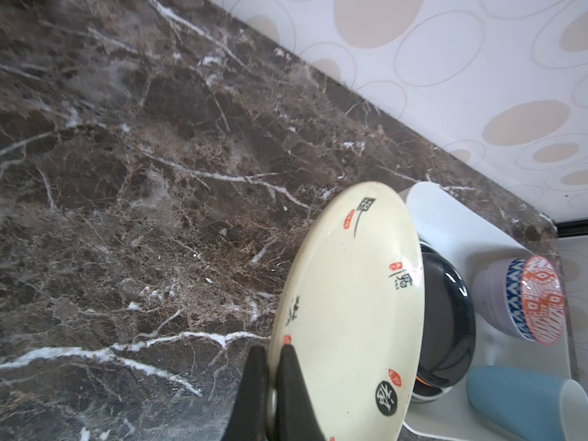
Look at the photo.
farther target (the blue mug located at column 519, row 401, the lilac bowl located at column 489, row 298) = The lilac bowl
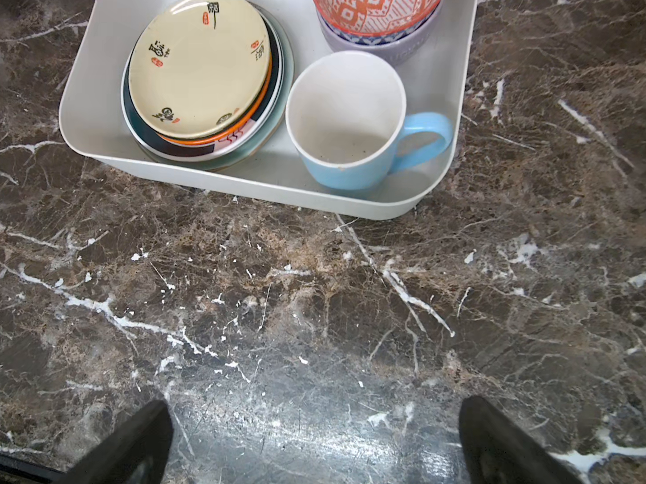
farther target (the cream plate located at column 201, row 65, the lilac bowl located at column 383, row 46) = The cream plate
